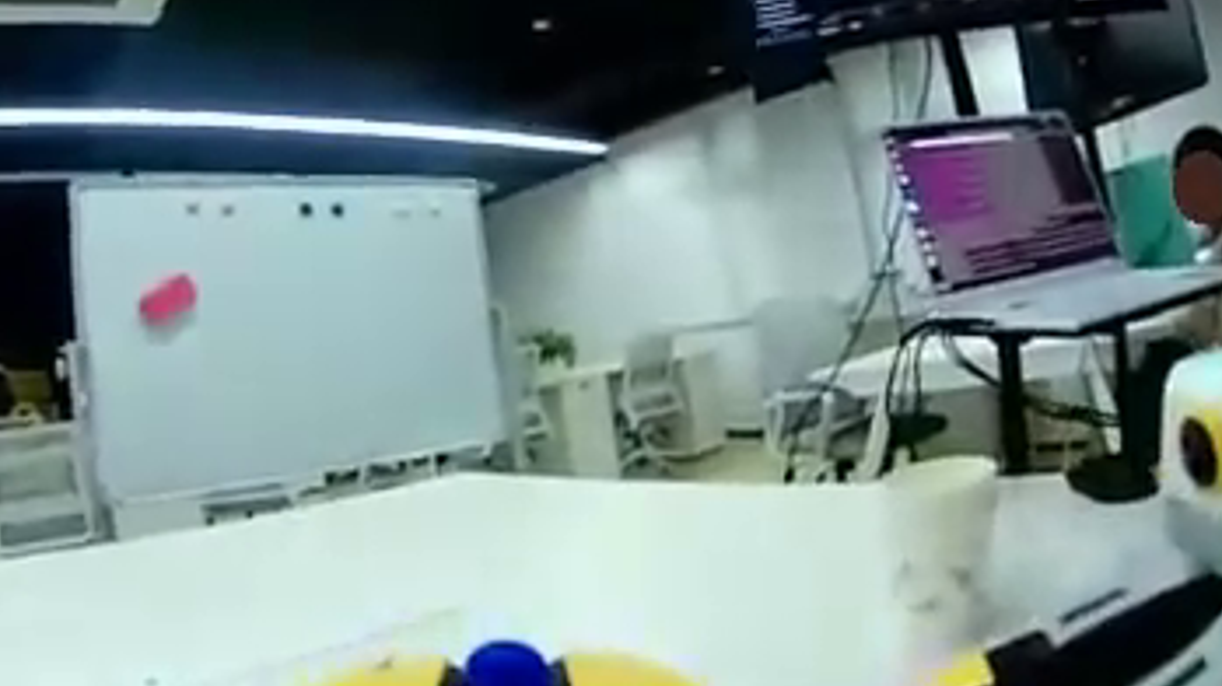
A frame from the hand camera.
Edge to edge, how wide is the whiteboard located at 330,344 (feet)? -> About 1.9 feet.
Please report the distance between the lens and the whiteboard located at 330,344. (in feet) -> Depth: 4.7 feet.
